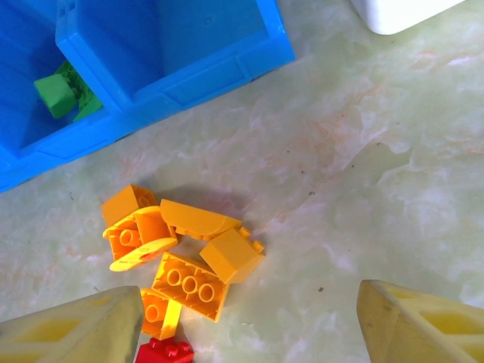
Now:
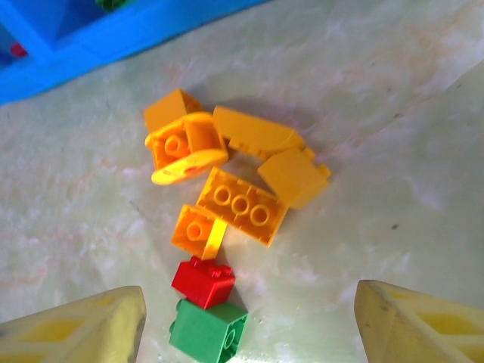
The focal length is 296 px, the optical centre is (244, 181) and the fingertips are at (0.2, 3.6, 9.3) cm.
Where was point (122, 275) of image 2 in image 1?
out of view
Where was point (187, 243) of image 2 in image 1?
[146, 325]
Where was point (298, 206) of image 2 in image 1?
[238, 280]
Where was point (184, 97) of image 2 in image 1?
[135, 191]
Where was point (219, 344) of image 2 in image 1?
out of view
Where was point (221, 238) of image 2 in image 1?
[178, 315]
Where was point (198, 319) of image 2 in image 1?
out of view
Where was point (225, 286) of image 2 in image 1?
[184, 361]
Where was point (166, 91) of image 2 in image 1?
[122, 183]
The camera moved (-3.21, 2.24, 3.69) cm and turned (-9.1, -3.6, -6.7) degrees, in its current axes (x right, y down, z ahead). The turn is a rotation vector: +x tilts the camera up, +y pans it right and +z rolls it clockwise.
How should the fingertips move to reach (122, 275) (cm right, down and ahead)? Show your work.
In image 1: out of view, so can't triangulate
Depth ~ 26.6 cm
Right of the camera = (x - centre x) * depth / focal length = (122 - 244) * 26.6 / 296 = -11.0 cm
Down from the camera = (y - centre y) * depth / focal length = (275 - 181) * 26.6 / 296 = 8.4 cm
From the fingertips = (right, down, depth) - fingertips = (-11.0, 8.4, 26.6) - (0.2, 3.6, 9.3) = (-11.2, 4.8, 17.3) cm
Between the fingers? no
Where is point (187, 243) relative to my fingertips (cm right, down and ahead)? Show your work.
In image 1: (146, 325)
Lens distortion: small
Without the rotation = (146, 325) rotated by (9.1, 3.6, 6.7) degrees = (159, 258)
Parallax in x = 159 - 187 = -28 px
Pixels from centre = 159 - 244 = -85 px
Depth = (focal length * move right - pixels from centre * move ahead) / parallax = (296 * (-3.21) - (-85) * 3.69) / (-28) = (-950.16 - (-313.65)) / (-28) = -636.51 / (-28) = 22.7 cm
Right of the camera = (x - centre x) * depth / focal length = (187 - 244) * 22.7 / 296 = -4.4 cm
Down from the camera = (y - centre y) * depth / focal length = (243 - 181) * 22.7 / 296 = 4.8 cm
From the fingertips = (right, down, depth) - fingertips = (-4.4, 4.8, 22.7) - (0.2, 3.6, 9.3) = (-4.6, 1.2, 13.4) cm
Between the fingers? no
